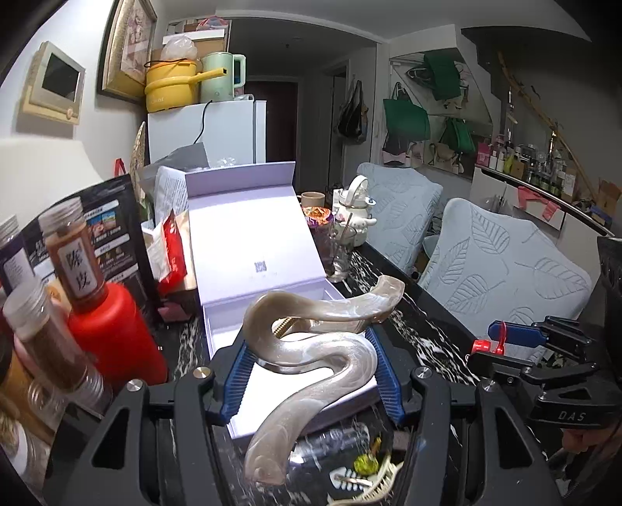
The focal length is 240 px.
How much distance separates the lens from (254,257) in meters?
0.405

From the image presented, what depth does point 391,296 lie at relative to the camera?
0.120 m

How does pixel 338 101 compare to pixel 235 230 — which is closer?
pixel 235 230

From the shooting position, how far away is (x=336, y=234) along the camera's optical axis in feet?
1.669

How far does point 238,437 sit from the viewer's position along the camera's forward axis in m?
0.184

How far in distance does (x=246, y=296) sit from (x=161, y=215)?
1.040 ft

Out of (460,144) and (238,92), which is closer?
(238,92)

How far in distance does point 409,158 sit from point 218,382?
215.5 cm

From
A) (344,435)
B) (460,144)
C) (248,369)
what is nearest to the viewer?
(248,369)

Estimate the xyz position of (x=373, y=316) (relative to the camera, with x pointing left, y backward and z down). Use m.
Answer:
(-0.031, -0.113, 0.026)

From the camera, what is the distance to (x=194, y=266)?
0.373 metres

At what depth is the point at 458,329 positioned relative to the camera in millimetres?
390

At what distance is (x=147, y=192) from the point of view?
492 mm

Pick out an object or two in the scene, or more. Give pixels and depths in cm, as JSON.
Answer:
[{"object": "open lavender box", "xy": [218, 331], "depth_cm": 37.3}, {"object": "red bottle", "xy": [117, 335], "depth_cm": 19.1}]

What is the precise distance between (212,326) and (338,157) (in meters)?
2.892

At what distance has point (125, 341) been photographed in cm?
20.3

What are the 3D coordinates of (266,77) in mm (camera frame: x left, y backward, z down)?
(672, -2828, -2867)

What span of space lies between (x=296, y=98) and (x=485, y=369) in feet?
13.369
